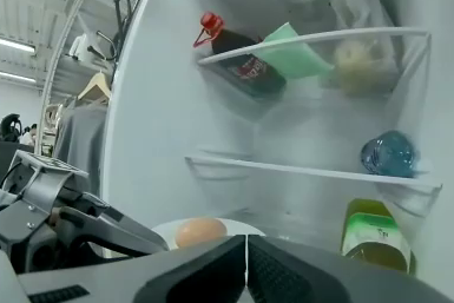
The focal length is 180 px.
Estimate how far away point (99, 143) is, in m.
0.454
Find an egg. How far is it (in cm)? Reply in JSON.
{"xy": [197, 231], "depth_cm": 17.9}
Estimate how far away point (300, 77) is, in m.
0.372
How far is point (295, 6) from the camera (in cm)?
36.0
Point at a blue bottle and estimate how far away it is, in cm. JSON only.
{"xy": [389, 153], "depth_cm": 23.7}
